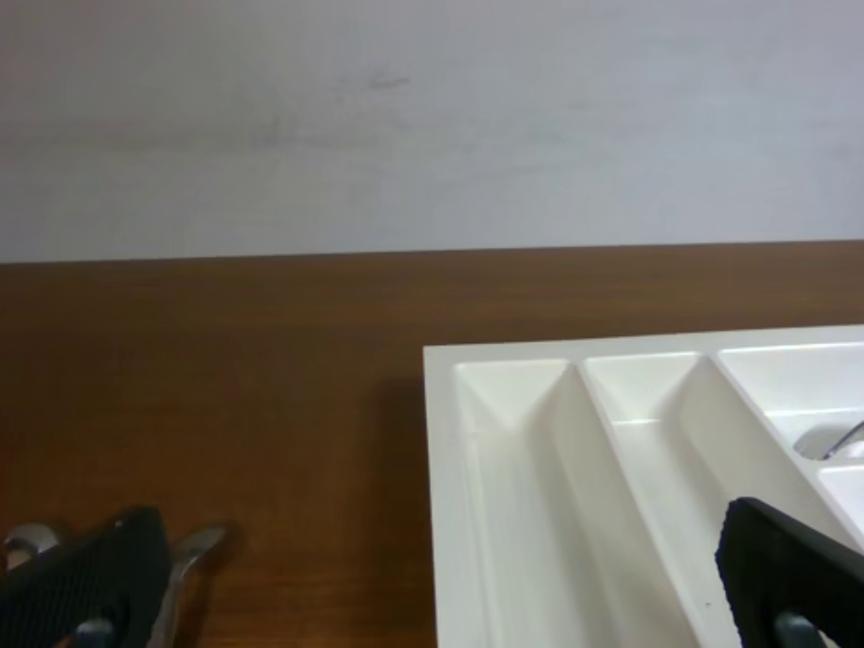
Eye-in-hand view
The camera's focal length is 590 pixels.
L/R offset to the spoon at (204,539) from the tips in inches?
Roughly 4.9 in to the left for the spoon at (204,539).
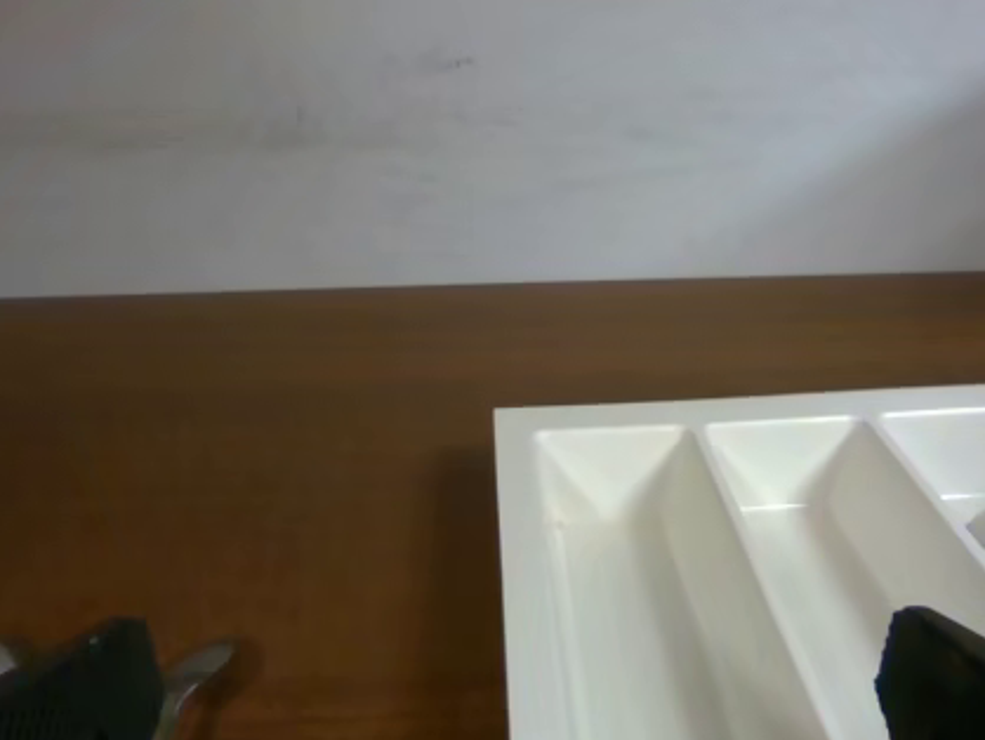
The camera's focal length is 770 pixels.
L/R offset to the spoon at (196,670) from the tips in inches?
Roughly 5.0 in to the left for the spoon at (196,670).
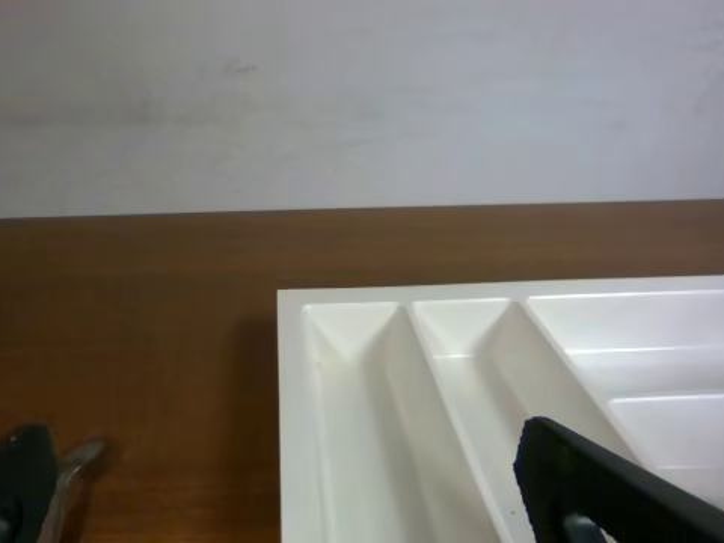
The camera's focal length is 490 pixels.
L/R offset to the spoon at (85,453) from the tips in inches?
Roughly 4.9 in to the left for the spoon at (85,453).
